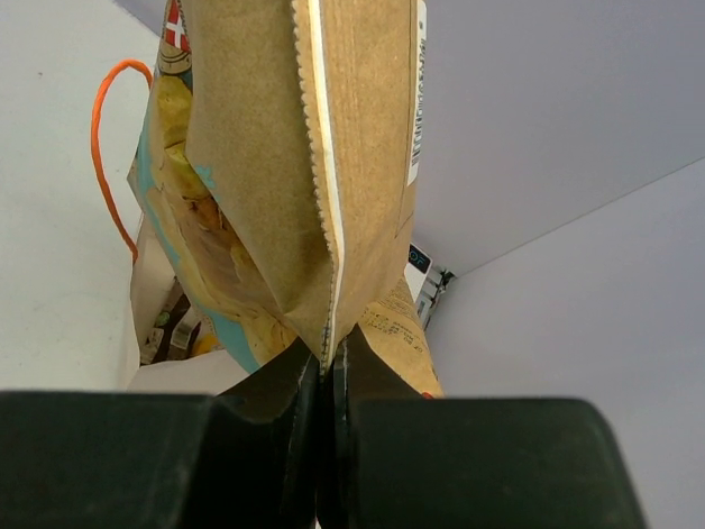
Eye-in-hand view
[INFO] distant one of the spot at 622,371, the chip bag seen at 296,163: the spot at 622,371
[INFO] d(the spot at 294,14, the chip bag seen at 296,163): 2.5 centimetres
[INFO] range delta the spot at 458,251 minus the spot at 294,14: 65.5 centimetres
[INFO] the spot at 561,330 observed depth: 47.3 centimetres
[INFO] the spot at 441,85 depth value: 53.8 centimetres
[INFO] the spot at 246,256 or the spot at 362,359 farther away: the spot at 246,256
